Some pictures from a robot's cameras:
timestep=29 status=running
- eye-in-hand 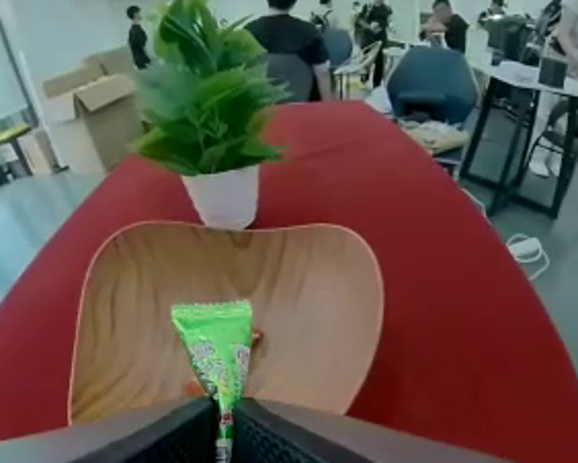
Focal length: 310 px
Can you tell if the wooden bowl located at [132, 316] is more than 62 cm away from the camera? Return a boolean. false
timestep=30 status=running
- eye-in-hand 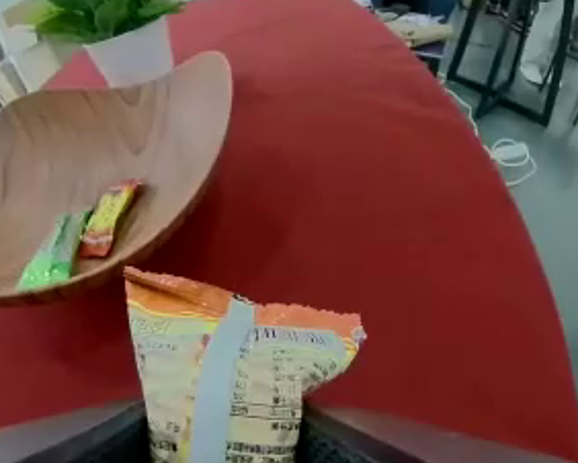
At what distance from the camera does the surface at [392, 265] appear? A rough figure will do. Measured from the camera, the surface at [392, 265] is 20 cm away.
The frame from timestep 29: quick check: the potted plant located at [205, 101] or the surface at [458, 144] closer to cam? Of the potted plant located at [205, 101] and the surface at [458, 144], nearest the camera position is the potted plant located at [205, 101].
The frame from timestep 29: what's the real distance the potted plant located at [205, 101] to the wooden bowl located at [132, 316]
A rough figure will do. As the crow flies, the potted plant located at [205, 101] to the wooden bowl located at [132, 316] is 22 cm.
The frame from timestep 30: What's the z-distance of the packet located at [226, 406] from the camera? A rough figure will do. The packet located at [226, 406] lies at roughly 7 cm from the camera.
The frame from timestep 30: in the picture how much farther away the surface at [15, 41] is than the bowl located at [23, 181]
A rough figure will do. The surface at [15, 41] is farther from the camera than the bowl located at [23, 181] by 152 cm.
